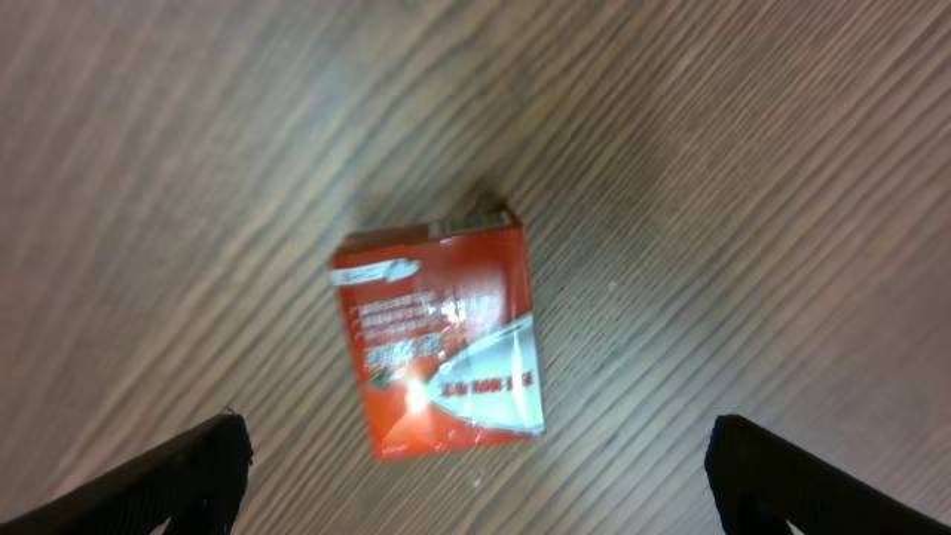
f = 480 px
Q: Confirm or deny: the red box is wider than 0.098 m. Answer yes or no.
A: No.
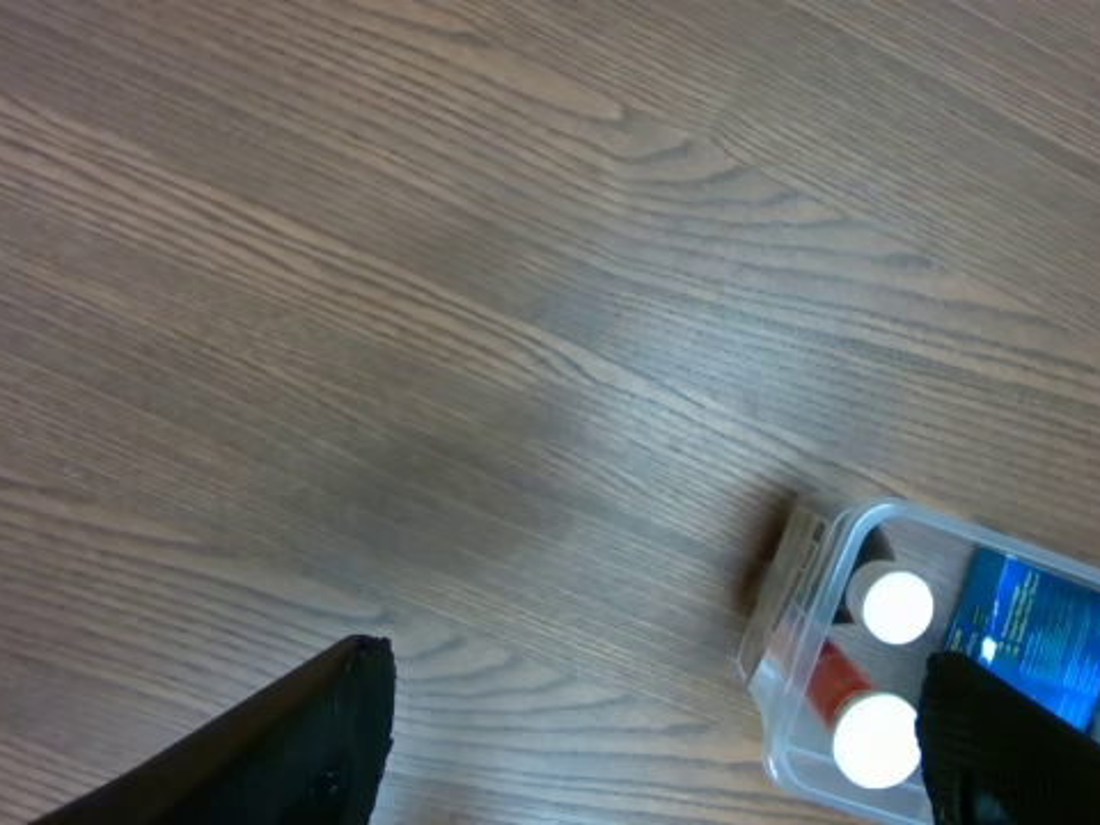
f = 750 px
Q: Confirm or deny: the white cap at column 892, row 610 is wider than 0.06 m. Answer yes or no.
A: No.
